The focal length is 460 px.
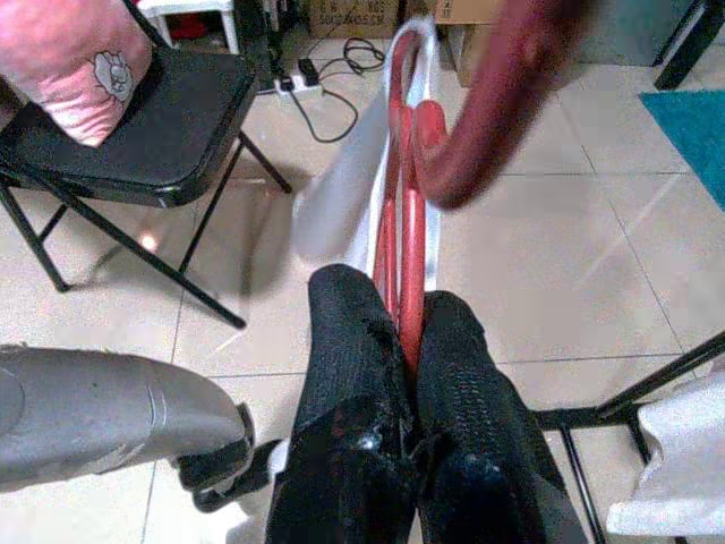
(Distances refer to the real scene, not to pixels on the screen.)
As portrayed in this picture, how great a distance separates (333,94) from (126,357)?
124.6cm

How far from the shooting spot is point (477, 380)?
0.217 feet

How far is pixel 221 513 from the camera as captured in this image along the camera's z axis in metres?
0.816

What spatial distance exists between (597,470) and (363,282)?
0.931 meters

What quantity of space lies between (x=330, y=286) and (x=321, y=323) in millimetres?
11

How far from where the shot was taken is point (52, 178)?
0.738m

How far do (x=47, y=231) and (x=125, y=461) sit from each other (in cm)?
75.2

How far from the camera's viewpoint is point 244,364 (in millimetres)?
959

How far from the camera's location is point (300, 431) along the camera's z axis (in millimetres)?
62

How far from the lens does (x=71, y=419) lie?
318 millimetres

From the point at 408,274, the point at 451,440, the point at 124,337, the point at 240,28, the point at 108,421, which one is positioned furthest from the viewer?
the point at 240,28

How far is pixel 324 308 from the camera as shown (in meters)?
0.081

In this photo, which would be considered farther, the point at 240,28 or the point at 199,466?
the point at 240,28

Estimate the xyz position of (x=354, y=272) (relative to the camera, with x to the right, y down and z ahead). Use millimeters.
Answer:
(-2, 1, 91)

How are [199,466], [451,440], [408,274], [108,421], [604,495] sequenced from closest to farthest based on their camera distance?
1. [451,440]
2. [408,274]
3. [108,421]
4. [199,466]
5. [604,495]

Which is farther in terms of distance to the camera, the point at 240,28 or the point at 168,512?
the point at 240,28

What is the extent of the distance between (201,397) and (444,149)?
462mm

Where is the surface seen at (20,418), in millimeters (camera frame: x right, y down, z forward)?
(-221, 96, 292)

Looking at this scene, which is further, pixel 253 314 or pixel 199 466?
pixel 253 314

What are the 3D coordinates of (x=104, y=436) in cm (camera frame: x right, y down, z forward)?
(-19.3, 12.4, 33.6)

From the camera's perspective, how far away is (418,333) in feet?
0.260

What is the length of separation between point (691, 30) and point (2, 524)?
2101 millimetres

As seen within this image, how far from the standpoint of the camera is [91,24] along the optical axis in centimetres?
70.5
